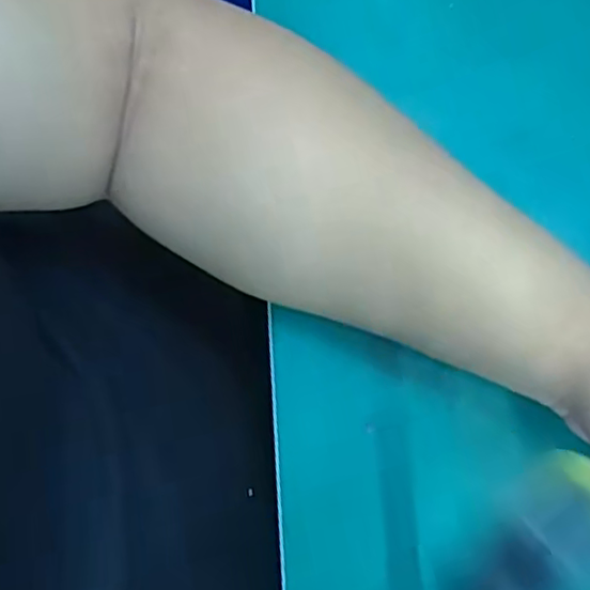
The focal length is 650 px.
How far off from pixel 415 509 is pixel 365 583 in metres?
0.04

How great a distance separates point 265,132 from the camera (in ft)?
0.84

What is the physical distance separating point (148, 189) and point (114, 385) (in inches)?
3.72

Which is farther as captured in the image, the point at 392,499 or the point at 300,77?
the point at 392,499

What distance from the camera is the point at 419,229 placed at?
24.9 centimetres

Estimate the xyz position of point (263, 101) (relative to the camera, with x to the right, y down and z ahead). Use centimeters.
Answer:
(-1.2, -7.9, 25.8)

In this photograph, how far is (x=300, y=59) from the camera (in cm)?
26.6

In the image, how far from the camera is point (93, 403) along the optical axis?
1.007 feet

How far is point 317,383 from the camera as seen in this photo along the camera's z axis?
330 millimetres

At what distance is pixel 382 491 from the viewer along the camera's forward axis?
0.33 m

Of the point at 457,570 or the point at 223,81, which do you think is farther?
the point at 457,570

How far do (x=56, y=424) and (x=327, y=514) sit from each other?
13.4 centimetres

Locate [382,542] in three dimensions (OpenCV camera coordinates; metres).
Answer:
(0.043, 0.116, 0.328)

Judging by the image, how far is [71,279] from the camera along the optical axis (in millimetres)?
284

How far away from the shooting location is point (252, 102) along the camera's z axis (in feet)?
0.84

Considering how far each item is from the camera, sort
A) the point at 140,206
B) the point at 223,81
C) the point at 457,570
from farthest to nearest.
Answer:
the point at 457,570 → the point at 140,206 → the point at 223,81

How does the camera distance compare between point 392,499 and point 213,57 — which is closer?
point 213,57

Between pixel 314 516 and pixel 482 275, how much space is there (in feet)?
0.52

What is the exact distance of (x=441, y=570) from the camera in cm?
31.7

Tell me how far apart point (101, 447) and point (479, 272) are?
0.18m

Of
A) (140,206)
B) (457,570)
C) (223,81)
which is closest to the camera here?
(223,81)

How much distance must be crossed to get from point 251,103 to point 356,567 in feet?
0.72

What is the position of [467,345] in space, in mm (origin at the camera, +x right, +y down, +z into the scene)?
(69, 19, 259)
